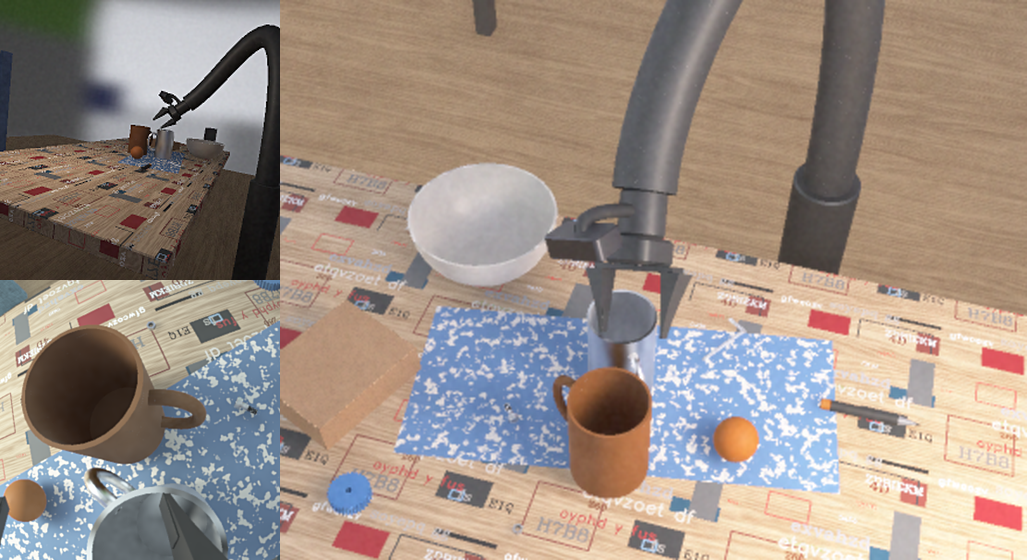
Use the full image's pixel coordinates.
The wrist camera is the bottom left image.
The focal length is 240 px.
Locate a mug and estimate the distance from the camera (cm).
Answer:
[141, 536], 21.1 cm

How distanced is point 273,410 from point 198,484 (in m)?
0.105

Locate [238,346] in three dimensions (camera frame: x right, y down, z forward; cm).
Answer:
(11.0, -7.8, 24.0)

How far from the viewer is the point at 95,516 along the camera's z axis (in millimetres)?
228

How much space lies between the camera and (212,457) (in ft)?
0.723

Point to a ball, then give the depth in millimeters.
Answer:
(25, 500), 203 millimeters

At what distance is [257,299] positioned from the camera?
247mm

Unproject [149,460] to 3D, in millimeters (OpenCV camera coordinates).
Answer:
(9, 39, 232)

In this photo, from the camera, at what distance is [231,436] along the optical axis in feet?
0.725

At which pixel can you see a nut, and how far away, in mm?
(150,323), 265 mm

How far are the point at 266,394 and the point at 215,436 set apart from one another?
69 mm

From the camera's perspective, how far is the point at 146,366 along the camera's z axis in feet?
0.842

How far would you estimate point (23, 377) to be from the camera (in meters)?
0.292

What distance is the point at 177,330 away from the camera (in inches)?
10.20

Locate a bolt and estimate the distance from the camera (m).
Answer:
[244, 406], 0.217 m

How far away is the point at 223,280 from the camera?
0.861 feet

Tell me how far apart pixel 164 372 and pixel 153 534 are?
161 mm
